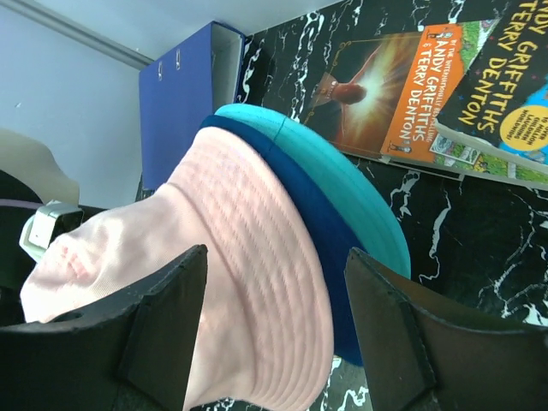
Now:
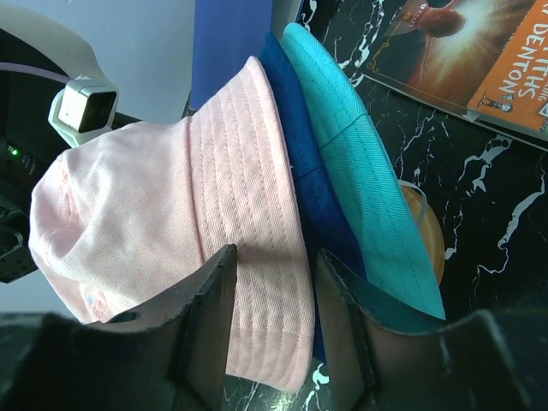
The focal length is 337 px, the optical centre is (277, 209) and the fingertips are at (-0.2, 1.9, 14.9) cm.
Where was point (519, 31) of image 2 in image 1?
[402, 96]
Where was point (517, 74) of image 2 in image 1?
[409, 125]
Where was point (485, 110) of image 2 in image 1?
[394, 153]
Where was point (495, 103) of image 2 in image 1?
[399, 147]
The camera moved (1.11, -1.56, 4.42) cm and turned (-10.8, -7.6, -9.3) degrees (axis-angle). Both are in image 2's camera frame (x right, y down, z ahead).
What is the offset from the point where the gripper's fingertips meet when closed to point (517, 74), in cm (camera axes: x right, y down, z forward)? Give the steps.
In image 1: (409, 125)
Lens distortion: small, but there's too little parallax to triangulate reliably
Depth ≈ 22.6 cm
Right of the camera ≈ 16.4 cm
Down from the camera ≈ -9.2 cm
From the fingertips = (right, down, depth) − fingertips = (16.4, -9.2, 22.6) − (-0.2, 1.9, 14.9) = (16.6, -11.1, 7.7) cm
Between the fingers? no
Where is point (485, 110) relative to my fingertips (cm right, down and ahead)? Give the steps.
In image 1: (394, 153)
Lens distortion: small, but there's too little parallax to triangulate reliably
Depth ≈ 23.6 cm
Right of the camera ≈ 14.8 cm
Down from the camera ≈ -7.1 cm
From the fingertips = (right, down, depth) − fingertips = (14.8, -7.1, 23.6) − (-0.2, 1.9, 14.9) = (15.0, -9.0, 8.7) cm
Between the fingers? no
